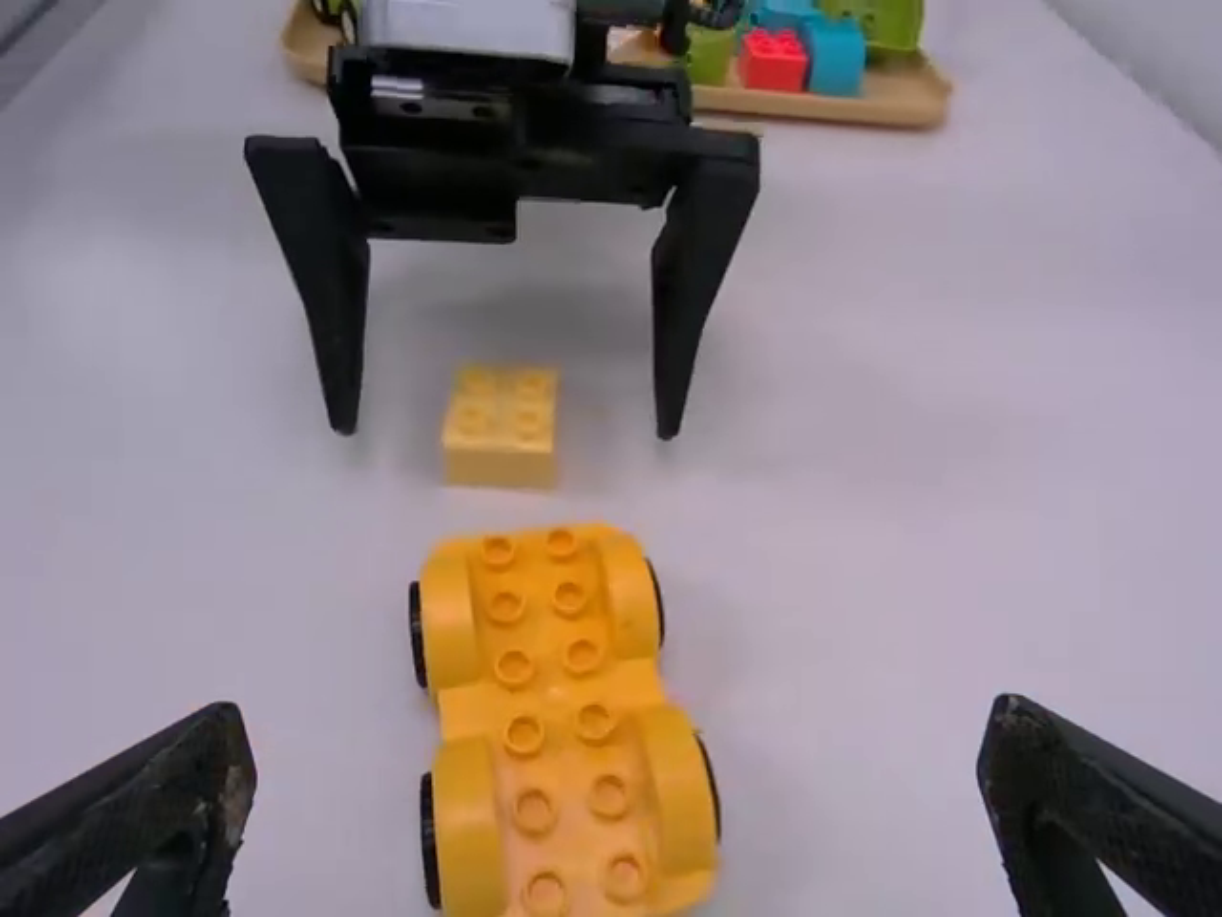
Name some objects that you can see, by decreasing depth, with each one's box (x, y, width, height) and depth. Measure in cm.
- wooden tray: [281, 0, 670, 128]; 44.2 cm
- blue toy brick: [798, 17, 69, 80]; 41.9 cm
- red toy brick: [739, 29, 71, 63]; 41.4 cm
- yellow toy brick: [441, 365, 117, 124]; 22.3 cm
- yellow toy car base: [411, 525, 309, 392]; 15.6 cm

